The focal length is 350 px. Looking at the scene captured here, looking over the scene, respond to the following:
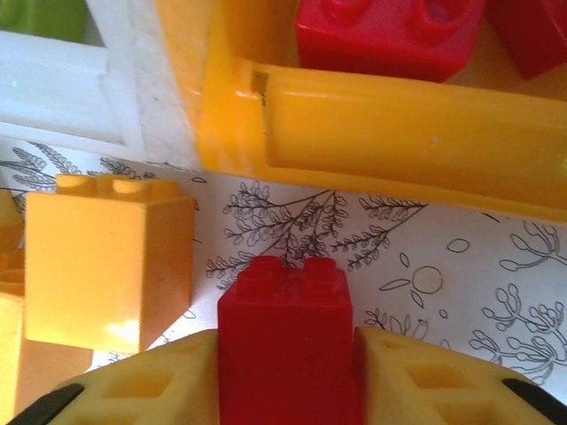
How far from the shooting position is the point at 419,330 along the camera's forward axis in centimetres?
10.7

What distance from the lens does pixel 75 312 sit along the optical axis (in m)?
0.085

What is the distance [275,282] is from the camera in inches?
3.49

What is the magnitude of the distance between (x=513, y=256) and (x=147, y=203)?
104 mm

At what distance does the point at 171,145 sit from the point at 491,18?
8.9 centimetres

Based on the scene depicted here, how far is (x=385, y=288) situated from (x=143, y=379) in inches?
2.81

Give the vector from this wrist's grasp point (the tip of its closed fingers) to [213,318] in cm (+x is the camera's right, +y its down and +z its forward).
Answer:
(-2.5, 0.0, 2.1)

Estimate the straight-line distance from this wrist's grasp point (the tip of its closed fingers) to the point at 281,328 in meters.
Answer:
0.018

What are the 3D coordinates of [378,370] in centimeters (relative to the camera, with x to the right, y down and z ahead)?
(1.9, 3.3, 7.1)

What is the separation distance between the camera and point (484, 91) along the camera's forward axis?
0.057 m

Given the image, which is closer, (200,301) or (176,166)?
(176,166)

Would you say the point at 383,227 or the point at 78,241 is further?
the point at 383,227

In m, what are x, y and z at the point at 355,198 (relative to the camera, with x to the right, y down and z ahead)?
(0.021, -0.004, 0.105)

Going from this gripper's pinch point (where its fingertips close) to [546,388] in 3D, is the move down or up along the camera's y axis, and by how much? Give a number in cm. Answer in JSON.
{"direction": "down", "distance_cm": 1.8}

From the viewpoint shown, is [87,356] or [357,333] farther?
[87,356]

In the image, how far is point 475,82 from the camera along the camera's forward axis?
9.5 centimetres

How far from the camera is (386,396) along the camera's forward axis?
0.216ft

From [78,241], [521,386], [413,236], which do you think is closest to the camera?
[521,386]

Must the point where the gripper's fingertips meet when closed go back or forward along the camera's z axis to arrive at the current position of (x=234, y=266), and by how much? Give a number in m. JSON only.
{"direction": "forward", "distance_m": 0.019}

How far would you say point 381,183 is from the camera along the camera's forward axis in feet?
0.229

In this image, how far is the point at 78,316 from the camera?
85 millimetres

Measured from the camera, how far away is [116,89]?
64mm

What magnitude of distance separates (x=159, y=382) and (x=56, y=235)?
1.74 inches

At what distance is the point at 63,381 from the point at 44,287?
0.043 m

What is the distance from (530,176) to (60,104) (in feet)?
0.306

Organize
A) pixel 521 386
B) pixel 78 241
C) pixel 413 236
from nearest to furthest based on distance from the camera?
pixel 521 386, pixel 78 241, pixel 413 236

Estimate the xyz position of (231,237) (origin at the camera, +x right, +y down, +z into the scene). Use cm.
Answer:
(-1.7, 0.8, 11.1)
